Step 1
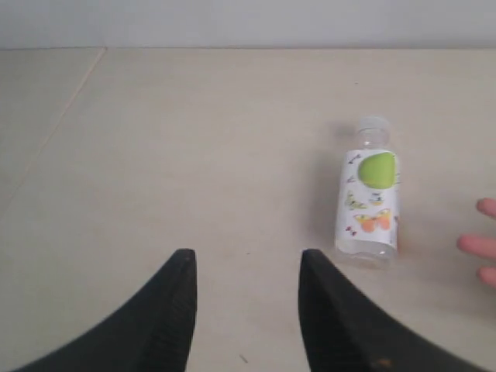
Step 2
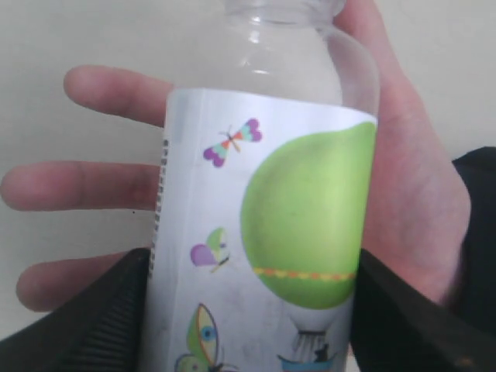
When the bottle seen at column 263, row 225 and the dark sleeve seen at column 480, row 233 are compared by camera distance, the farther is the dark sleeve.
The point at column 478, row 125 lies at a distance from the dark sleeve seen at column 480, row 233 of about 10.2 centimetres.
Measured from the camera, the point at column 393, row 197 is 13.5 centimetres away.
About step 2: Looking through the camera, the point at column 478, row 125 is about 21.4 centimetres away.
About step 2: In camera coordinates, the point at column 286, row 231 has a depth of 8.5 centimetres.
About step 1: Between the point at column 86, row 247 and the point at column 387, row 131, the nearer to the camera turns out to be the point at column 387, row 131.
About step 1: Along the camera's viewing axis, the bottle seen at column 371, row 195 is 41.2 centimetres out.
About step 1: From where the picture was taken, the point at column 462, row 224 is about 41.9 centimetres away.
